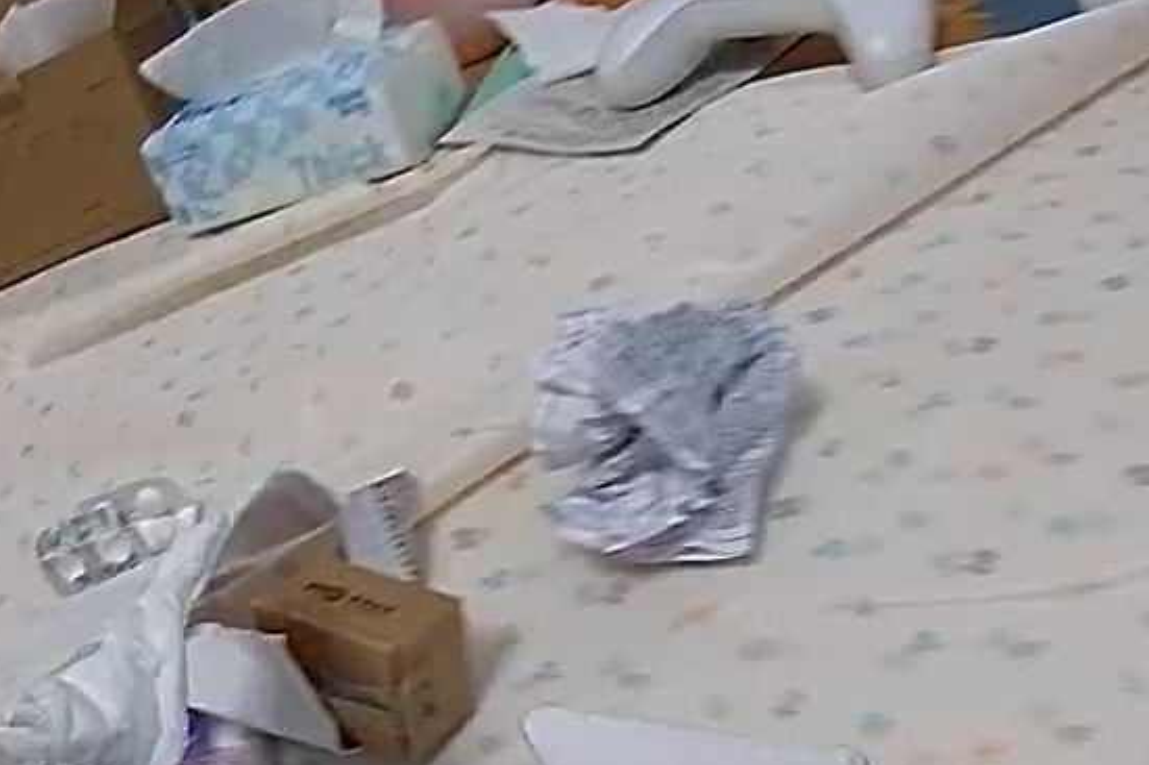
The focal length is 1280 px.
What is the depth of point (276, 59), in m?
0.55
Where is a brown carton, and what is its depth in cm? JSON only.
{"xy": [363, 634], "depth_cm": 27.3}
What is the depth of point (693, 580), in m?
0.31
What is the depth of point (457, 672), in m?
0.29
